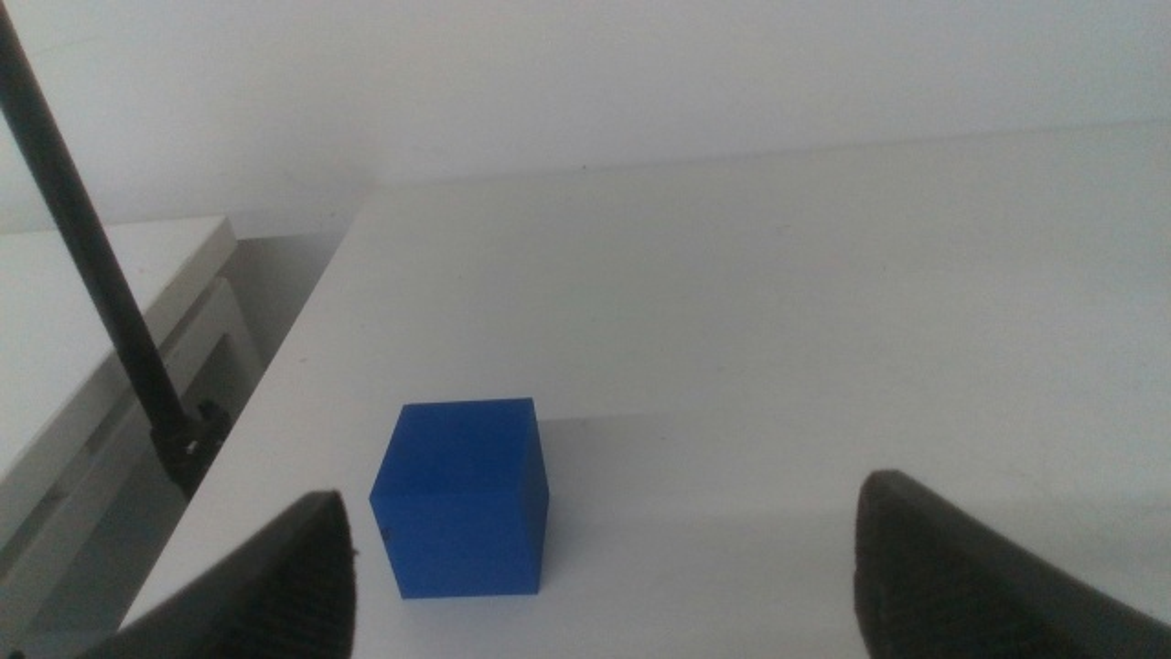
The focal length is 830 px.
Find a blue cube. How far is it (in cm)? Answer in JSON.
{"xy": [461, 487], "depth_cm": 25.2}
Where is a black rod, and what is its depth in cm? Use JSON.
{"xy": [22, 99], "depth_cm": 36.0}
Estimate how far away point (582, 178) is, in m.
0.594
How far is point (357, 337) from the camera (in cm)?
43.5
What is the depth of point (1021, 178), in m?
0.524
